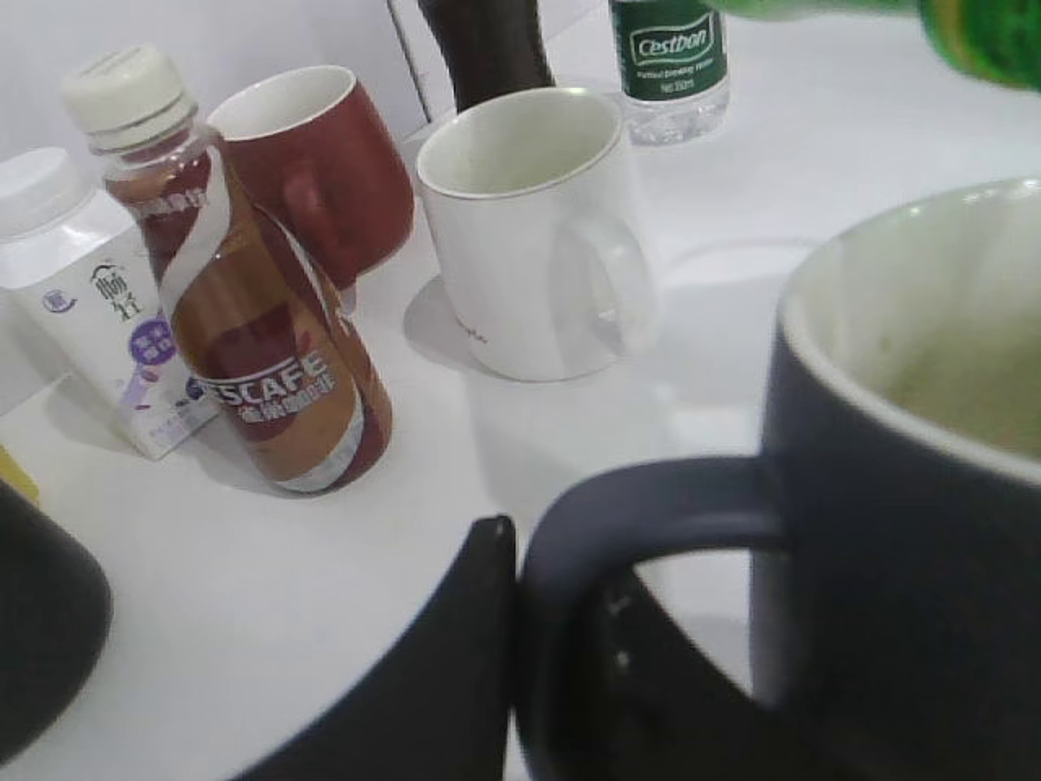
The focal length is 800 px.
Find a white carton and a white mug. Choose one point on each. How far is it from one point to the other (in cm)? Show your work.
White carton: at (98, 309), depth ≈ 30.5 cm
White mug: at (537, 228), depth ≈ 27.7 cm
Gap in the image plane ≈ 16.8 cm
Depth gap = 30.5 - 27.7 = 2.8 cm
Total distance = sqrt(gap in the image plane^2 + depth gap^2) = sqrt(16.8^2 + 2.8^2) = 17.0 cm
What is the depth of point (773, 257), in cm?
34.8
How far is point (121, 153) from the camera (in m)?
0.228
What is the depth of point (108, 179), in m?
0.234
